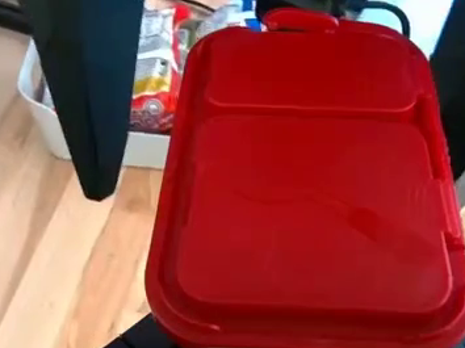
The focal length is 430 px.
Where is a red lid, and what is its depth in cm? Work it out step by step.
Location: (310, 195)
Opposite edges: (164, 175), (452, 190)
Span in pixels = sqrt((452 - 164)^2 + (190 - 175)^2) = 288 px
Actual span: about 4.4 cm
Distance = focal length * actual span / span in pixels = 430 * 4.4 / 288 = 6.6 cm
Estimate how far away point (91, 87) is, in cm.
9.6
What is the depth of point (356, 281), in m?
0.056
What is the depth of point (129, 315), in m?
0.354
